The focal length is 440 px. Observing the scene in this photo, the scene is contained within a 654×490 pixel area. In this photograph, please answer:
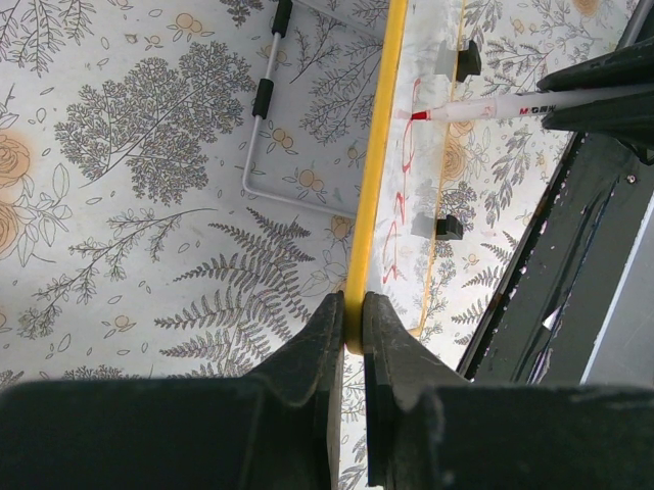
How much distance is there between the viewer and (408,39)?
0.164 metres

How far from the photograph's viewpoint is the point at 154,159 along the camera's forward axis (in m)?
0.295

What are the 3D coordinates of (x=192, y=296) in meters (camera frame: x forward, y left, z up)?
(0.300, 0.088, -0.034)

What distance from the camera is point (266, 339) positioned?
0.315 meters

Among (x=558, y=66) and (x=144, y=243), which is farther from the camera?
(x=558, y=66)

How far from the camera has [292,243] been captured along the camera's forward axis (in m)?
0.324

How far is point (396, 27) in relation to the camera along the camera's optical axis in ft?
0.477

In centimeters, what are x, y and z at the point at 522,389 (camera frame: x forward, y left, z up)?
(3.3, -1.5, -1.1)

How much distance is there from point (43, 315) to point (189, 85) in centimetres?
17.0

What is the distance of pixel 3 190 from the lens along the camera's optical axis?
269 millimetres

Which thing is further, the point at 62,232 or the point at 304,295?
the point at 304,295

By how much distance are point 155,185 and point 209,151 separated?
42mm

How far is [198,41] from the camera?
0.307 m

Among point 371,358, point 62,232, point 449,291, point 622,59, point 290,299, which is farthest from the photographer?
point 449,291

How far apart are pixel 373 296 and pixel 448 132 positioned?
27.6cm

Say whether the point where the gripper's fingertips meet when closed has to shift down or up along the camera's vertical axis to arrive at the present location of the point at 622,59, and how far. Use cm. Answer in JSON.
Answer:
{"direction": "up", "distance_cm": 9.0}

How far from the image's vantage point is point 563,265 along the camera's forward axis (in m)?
0.414

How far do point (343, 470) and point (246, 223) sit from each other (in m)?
0.199

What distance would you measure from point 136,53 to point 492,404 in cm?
32.5

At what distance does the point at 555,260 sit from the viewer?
410mm

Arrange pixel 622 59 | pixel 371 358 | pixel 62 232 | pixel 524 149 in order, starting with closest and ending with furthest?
pixel 371 358
pixel 622 59
pixel 62 232
pixel 524 149

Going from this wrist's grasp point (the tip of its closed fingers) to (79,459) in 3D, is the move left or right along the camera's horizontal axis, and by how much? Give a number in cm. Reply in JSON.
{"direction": "left", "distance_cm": 2.9}

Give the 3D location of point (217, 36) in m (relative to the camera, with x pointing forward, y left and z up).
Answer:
(0.312, 0.075, 0.145)

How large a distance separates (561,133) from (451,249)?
0.181 m

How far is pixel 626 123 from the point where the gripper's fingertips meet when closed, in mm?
126

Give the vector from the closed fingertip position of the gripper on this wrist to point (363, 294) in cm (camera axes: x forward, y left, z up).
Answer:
(-1.4, 0.0, 0.5)
